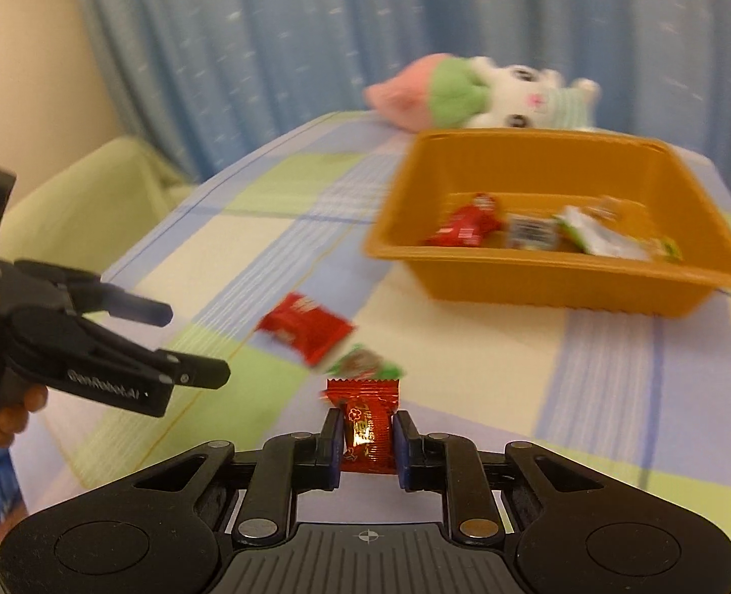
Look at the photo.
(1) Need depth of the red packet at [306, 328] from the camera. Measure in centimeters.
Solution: roughly 25.7 cm
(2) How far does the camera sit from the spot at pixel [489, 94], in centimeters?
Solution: roughly 45.0 cm
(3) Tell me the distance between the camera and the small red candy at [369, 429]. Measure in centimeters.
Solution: roughly 13.3 cm
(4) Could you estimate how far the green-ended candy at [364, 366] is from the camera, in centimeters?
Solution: roughly 22.6 cm
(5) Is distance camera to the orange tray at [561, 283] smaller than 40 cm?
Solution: yes
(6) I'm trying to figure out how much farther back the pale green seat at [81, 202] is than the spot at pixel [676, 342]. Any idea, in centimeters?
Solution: roughly 79.5 cm
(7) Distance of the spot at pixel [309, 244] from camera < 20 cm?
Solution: no
